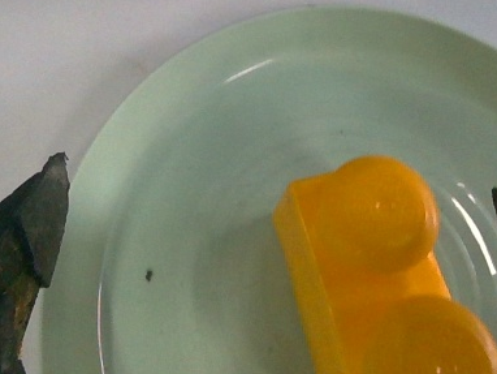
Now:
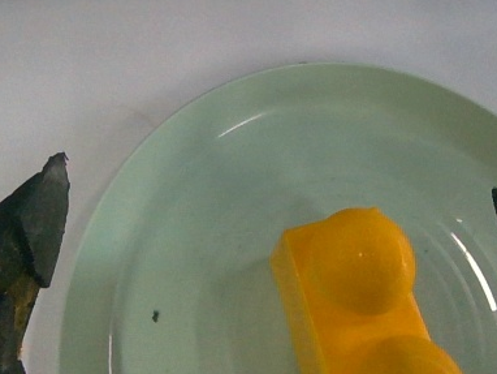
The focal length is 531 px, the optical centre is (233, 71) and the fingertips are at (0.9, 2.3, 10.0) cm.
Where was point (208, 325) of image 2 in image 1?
[206, 284]
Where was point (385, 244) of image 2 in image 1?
[405, 195]
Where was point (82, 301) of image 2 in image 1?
[69, 261]
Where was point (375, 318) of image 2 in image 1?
[391, 277]
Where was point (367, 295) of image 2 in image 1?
[383, 252]
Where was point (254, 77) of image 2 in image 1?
[256, 23]
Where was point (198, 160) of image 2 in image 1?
[195, 111]
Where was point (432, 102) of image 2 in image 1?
[448, 50]
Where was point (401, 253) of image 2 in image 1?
[423, 205]
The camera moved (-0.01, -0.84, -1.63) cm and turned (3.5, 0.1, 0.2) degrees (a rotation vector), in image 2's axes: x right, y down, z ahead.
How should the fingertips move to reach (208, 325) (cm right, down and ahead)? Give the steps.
Same point in image 1: (206, 284)
Lens distortion: small
Without the rotation = (206, 284) rotated by (-3.5, -0.1, -0.2) degrees = (205, 323)
Shift in x = 205 − 208 = -3 px, too small to triangulate
Depth ≈ 17.2 cm
Right of the camera = (x − centre x) × depth / focal length = (208 − 233) × 17.2 / 531 = -0.8 cm
Down from the camera = (y − centre y) × depth / focal length = (325 − 71) × 17.2 / 531 = 8.2 cm
Offset = (right, down, depth) − fingertips = (-0.8, 8.2, 17.2) − (0.9, 2.3, 10.0) = (-1.7, 5.9, 7.2) cm
Is that point where the fingertips would close? no
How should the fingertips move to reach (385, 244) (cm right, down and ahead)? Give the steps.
Same point in image 1: (405, 195)
Lens distortion: small
Without the rotation = (405, 195) rotated by (-3.5, -0.1, -0.2) degrees = (407, 229)
Shift in x = 407 − 385 = 22 px
Pixels from centre = 407 − 233 = 174 px
Depth = (focal length × move right − pixels from centre × move ahead) / shift = (531 × (-0.01) − 174 × (-1.63)) / 22 = (-5.31 − (-283.62)) / 22 = 278.31 / 22 = 12.7 cm
Right of the camera = (x − centre x) × depth / focal length = (385 − 233) × 12.7 / 531 = 3.6 cm
Down from the camera = (y − centre y) × depth / focal length = (244 − 71) × 12.7 / 531 = 4.1 cm
Offset = (right, down, depth) − fingertips = (3.6, 4.1, 12.7) − (0.9, 2.3, 10.0) = (2.7, 1.8, 2.7) cm
Is that point where the fingertips would close? no
